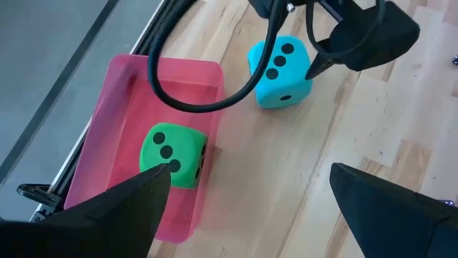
Query: Relative to my fingertips, how far to the side is the pink tray at (122, 115)? Reply in plain English.
Result: My estimate is 20.3 cm to the left.
Query: What depth would a depth sensor at the camera report for the pink tray at (122, 115)? Reply in plain English.
Result: That's 40.7 cm.
